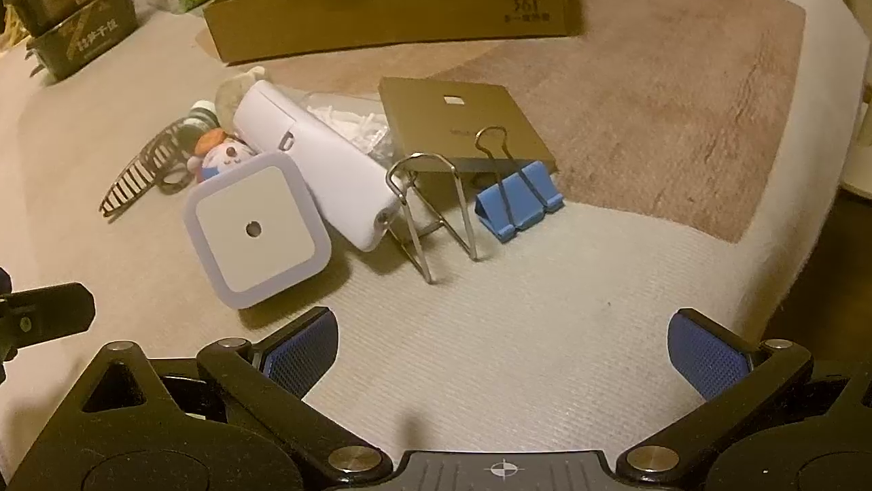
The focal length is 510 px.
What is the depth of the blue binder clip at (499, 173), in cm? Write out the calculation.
True size ≈ 5.7 cm
Edge pixels: (476, 135), (531, 225)
Size in the image = sqrt((531 - 476)^2 + (225 - 135)^2) = 105 px
Distance = focal length * true size / size in the image = 510 * 5.7 / 105 = 27.7 cm
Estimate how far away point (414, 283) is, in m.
0.240
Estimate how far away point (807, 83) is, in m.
0.332
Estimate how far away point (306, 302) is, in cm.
23.6
